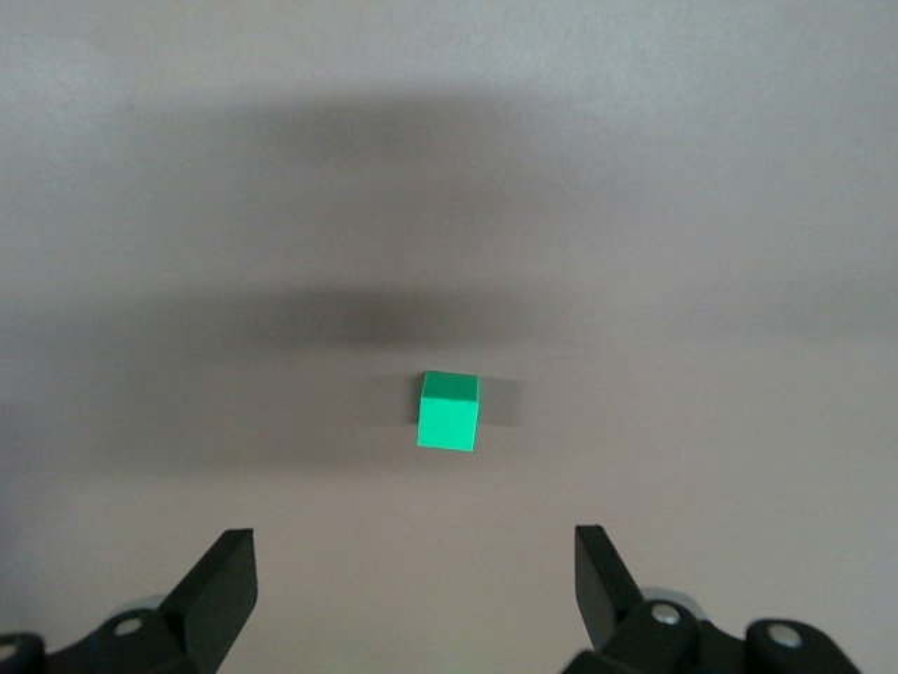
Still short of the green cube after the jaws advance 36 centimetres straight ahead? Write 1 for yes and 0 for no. 0
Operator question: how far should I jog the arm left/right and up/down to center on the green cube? 1.2 centimetres right, 0.5 centimetres up
